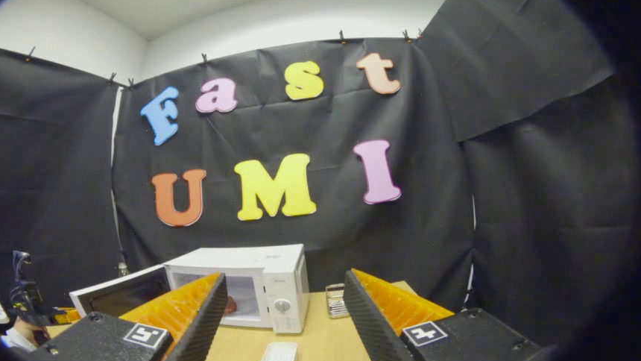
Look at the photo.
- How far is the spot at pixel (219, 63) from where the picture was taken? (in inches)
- 44.3 inches
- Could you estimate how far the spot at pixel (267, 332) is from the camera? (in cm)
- 57.0 centimetres
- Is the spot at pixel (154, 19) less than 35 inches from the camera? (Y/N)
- N
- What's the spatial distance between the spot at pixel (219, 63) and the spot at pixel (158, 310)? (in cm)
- 142.2 centimetres
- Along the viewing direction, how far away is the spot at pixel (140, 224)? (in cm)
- 88.2 centimetres
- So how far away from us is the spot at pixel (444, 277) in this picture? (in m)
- 0.937 metres
